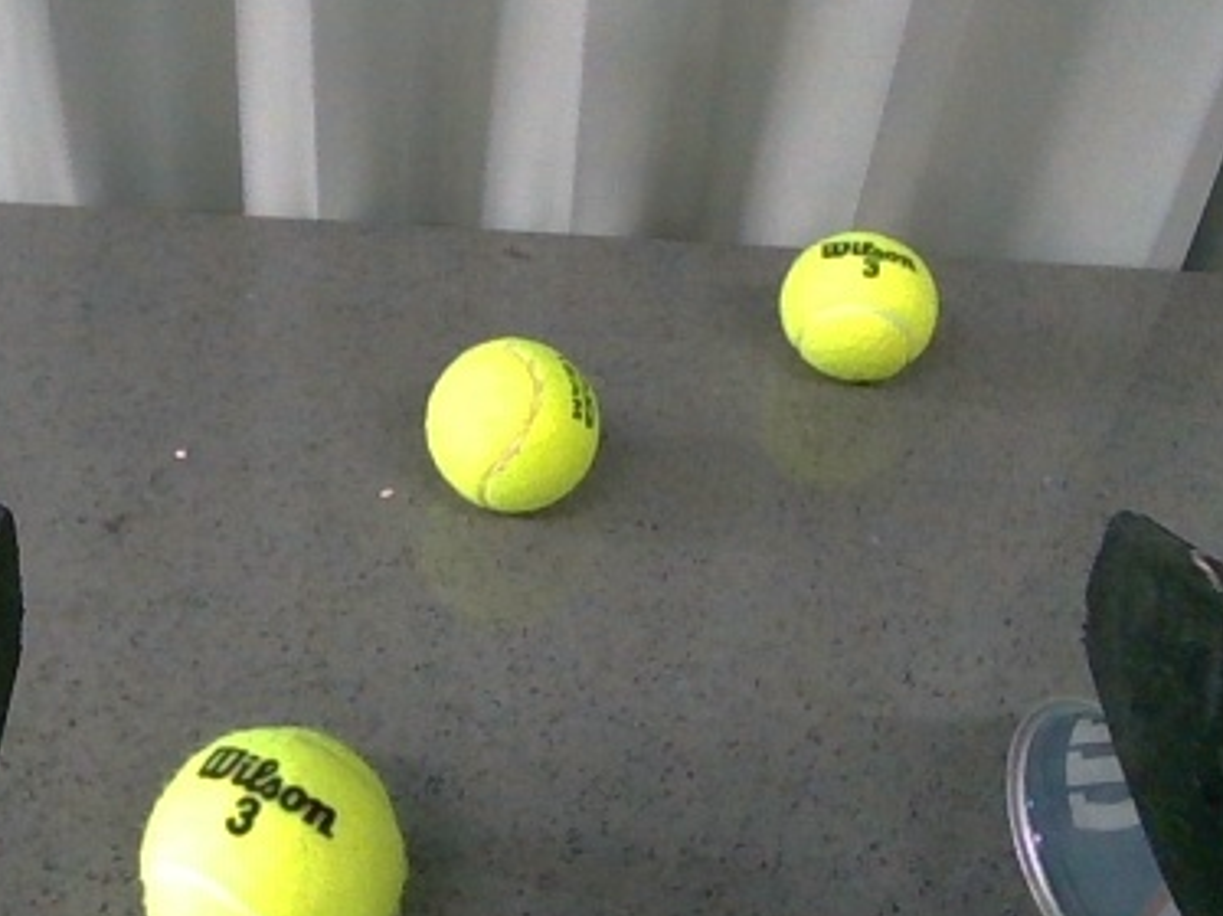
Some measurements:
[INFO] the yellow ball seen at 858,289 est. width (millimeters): 65
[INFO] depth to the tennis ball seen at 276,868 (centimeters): 31.5
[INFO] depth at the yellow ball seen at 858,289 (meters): 0.577
